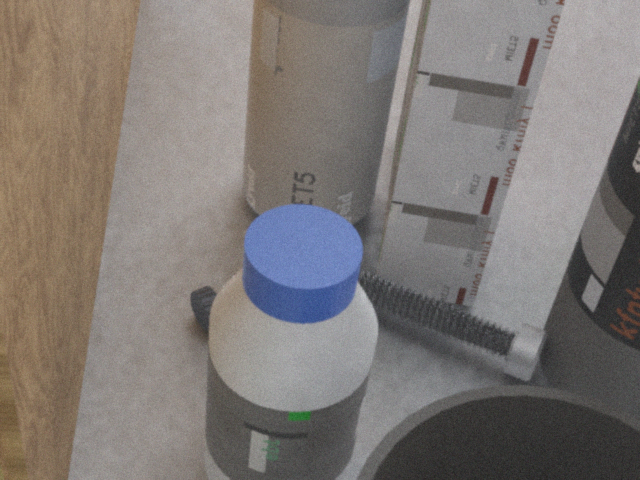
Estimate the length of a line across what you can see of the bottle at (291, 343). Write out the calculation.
Actual size: about 4.4 cm
Endpoints: (209, 340), (374, 346)
Size in pixels = sqrt((374 - 209)^2 + (346 - 340)^2) = 165 px
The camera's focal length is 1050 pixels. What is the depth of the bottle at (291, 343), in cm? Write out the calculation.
Distance from the camera = focal length * actual size / size in pixels = 1050 * 4.4 / 165 = 28.0 cm
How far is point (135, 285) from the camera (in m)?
0.38
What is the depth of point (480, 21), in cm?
30.3
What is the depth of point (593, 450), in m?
0.25
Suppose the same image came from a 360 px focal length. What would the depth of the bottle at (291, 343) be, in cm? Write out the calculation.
Distance from the camera = focal length * actual size / size in pixels = 360 * 4.4 / 165 = 9.6 cm
